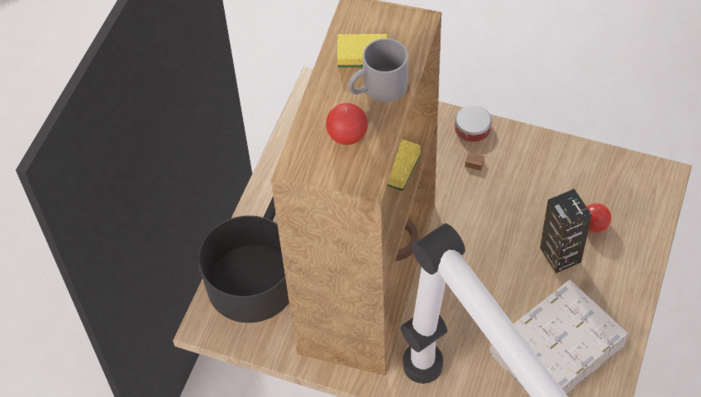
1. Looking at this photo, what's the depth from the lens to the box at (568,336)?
262 cm
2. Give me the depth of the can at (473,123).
296 cm
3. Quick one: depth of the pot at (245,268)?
280 cm
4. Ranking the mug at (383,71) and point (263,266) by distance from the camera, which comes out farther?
Point (263,266)
